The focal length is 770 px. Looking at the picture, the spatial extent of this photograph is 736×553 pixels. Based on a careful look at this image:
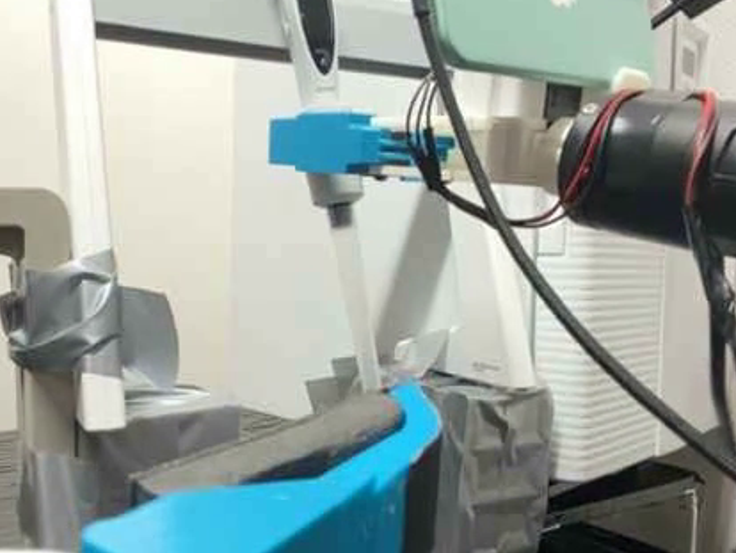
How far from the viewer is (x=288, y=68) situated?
73.0 centimetres

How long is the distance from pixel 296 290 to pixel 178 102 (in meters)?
0.596

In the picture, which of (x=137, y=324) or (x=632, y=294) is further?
(x=632, y=294)

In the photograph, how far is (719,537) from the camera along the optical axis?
814 mm

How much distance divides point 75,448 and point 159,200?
829 mm

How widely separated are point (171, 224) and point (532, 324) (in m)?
0.762

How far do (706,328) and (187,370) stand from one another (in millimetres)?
771

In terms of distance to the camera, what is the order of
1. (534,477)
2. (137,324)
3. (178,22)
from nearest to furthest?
1. (137,324)
2. (178,22)
3. (534,477)

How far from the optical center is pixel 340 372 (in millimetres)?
636

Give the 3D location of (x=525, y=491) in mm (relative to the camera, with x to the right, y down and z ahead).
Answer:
(107, 148, 537)

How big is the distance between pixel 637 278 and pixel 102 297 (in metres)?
0.403

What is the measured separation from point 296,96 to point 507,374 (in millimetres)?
347

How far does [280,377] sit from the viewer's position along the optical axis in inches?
29.20

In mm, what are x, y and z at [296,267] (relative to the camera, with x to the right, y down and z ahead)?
(-68, -8, 727)

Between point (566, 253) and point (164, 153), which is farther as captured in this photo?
point (164, 153)

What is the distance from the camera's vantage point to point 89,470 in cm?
39.3

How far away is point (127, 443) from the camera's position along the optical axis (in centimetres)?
40.2

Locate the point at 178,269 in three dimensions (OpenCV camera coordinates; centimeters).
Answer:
(-29.6, -1.1, 120.0)

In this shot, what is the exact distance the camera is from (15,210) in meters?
0.380

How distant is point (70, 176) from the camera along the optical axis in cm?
40.2

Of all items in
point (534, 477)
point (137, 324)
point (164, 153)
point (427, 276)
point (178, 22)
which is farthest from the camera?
point (164, 153)

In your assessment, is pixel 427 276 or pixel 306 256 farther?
pixel 306 256

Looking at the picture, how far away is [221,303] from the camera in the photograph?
123.8cm
